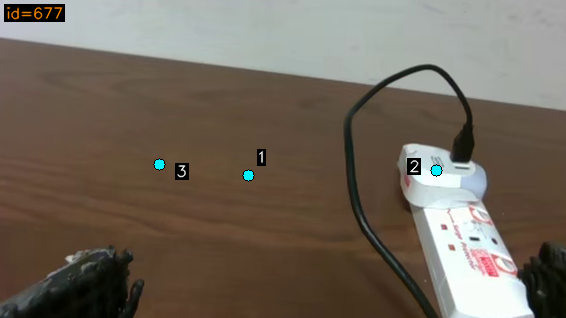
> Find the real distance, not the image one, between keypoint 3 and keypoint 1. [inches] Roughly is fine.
3 in.
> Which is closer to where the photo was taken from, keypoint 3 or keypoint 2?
Keypoint 2.
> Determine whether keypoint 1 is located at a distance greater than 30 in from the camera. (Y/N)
N.
